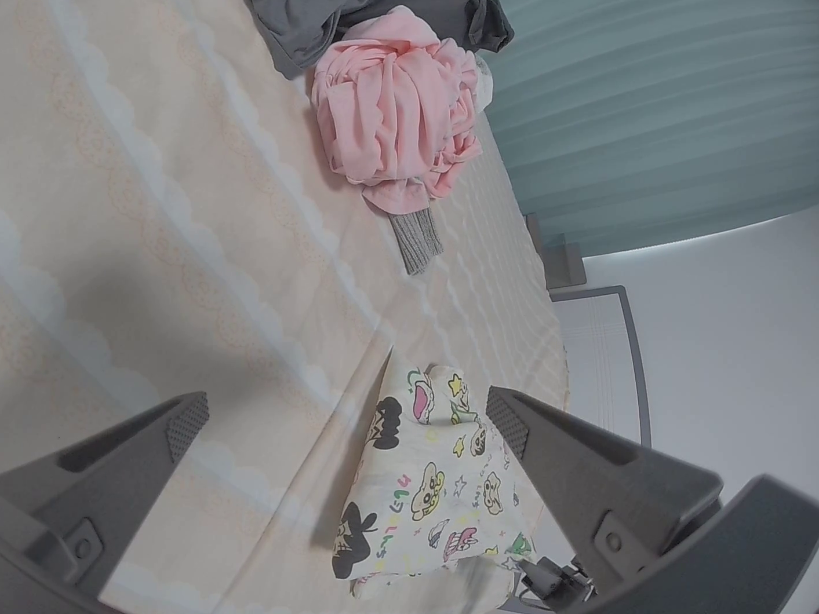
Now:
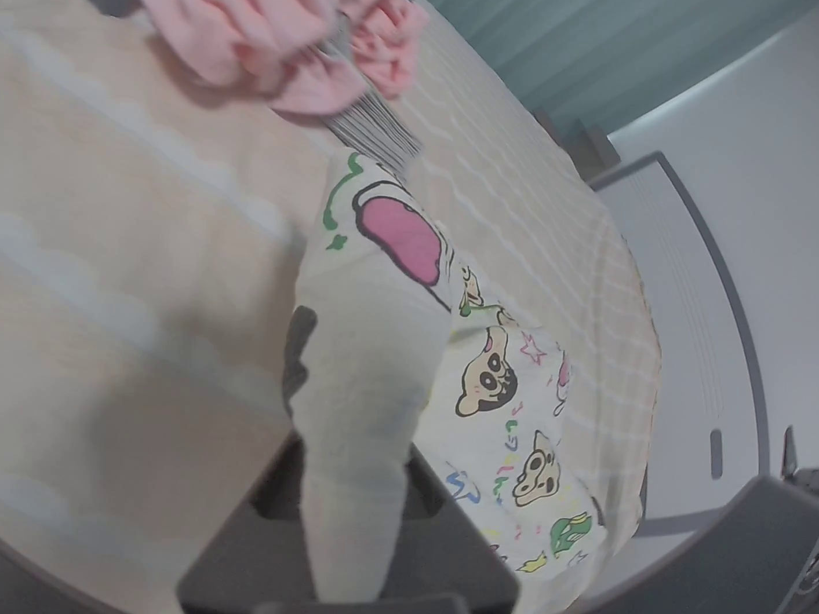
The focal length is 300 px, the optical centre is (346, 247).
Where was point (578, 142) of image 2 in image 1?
[555, 254]
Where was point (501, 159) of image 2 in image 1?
[486, 260]
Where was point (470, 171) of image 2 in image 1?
[462, 268]
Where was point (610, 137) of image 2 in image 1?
[585, 260]
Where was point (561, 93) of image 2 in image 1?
[557, 208]
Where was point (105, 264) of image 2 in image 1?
[266, 286]
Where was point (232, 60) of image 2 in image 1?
[370, 177]
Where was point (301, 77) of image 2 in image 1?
[393, 187]
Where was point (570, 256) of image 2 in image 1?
[512, 352]
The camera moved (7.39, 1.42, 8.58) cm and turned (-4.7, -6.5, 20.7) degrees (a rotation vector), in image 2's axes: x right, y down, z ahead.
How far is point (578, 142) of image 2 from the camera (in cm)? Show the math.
Same point in image 1: (555, 254)
Lens distortion: too large to triangulate
Depth by eye: about 133.7 cm
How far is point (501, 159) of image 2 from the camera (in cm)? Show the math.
Same point in image 1: (486, 260)
Lens distortion: too large to triangulate
Depth by eye: about 46.0 cm
